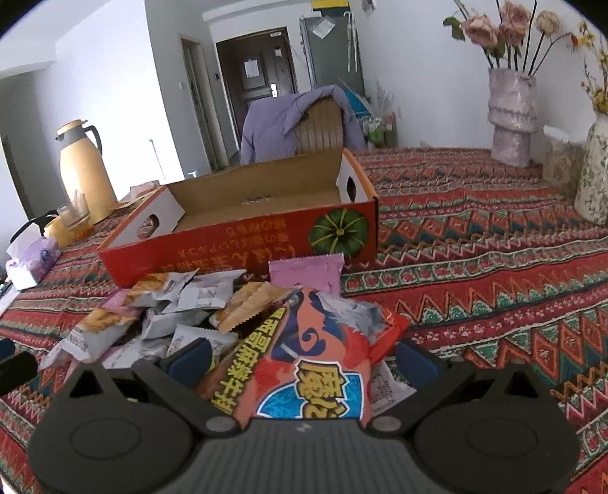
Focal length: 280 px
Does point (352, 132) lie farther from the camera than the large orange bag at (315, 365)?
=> Yes
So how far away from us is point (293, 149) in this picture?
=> About 116.3 centimeters
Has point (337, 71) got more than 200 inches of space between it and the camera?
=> No
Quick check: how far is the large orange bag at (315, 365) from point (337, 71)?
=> About 315.3 centimeters
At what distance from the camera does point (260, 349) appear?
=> About 14.2 centimeters
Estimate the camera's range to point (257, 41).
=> About 332.7 centimeters
